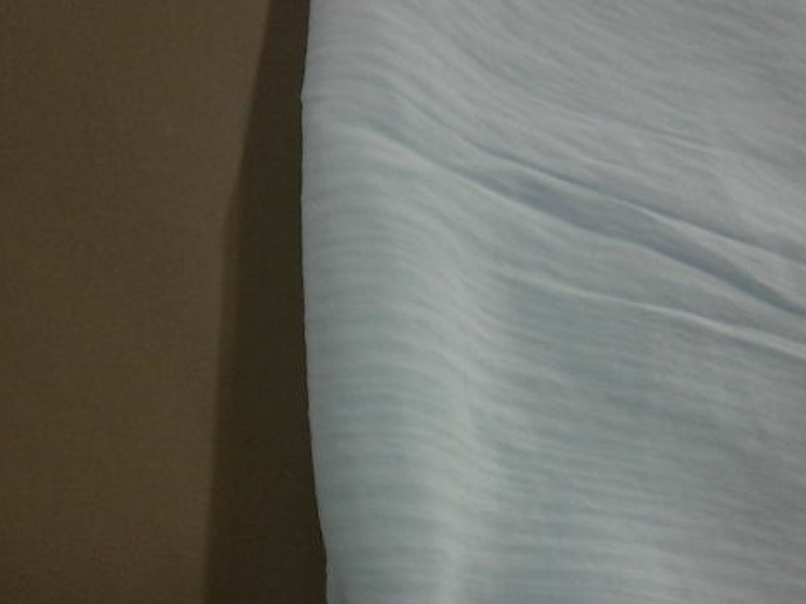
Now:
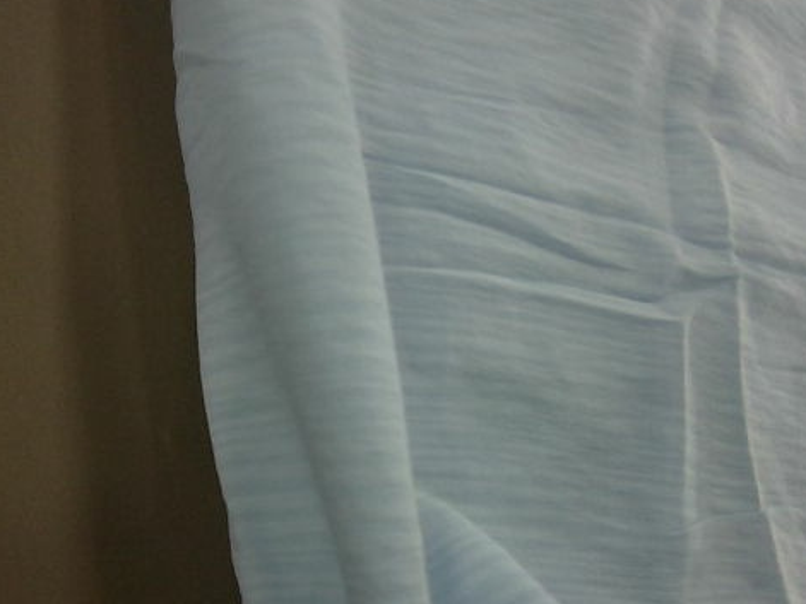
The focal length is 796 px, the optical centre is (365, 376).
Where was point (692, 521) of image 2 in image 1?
out of view
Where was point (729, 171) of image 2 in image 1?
out of view
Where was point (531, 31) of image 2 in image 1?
[733, 79]
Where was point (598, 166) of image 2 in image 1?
[798, 216]
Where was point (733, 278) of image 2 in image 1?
out of view
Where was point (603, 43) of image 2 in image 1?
[802, 92]
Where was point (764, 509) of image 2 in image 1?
out of view
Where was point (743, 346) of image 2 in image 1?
out of view
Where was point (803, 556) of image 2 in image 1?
out of view
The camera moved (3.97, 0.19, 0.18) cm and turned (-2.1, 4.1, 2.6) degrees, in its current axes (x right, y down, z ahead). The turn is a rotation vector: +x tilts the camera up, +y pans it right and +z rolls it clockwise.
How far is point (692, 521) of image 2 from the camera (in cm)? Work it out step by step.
Same point in image 1: out of view, so can't triangulate
Depth by eye ≈ 23.9 cm
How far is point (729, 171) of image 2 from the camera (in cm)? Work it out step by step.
Same point in image 1: out of view, so can't triangulate
Depth by eye ≈ 27.0 cm
